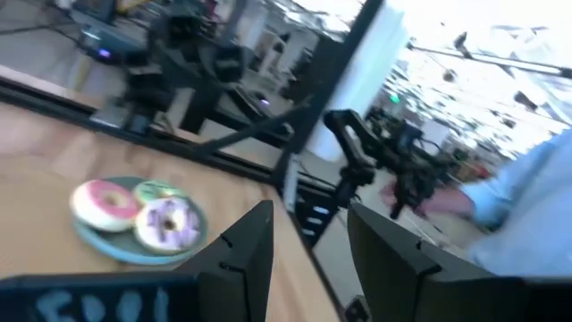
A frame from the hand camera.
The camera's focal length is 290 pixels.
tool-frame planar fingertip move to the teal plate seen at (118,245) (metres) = left: 0.212 / down: 0.152
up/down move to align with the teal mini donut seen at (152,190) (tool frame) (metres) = down: 0.121
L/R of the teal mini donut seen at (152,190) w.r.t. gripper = left
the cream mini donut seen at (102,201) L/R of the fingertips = left
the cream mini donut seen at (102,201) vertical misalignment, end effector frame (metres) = down: 0.103
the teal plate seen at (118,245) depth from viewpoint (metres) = 0.339
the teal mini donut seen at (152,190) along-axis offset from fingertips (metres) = 0.273
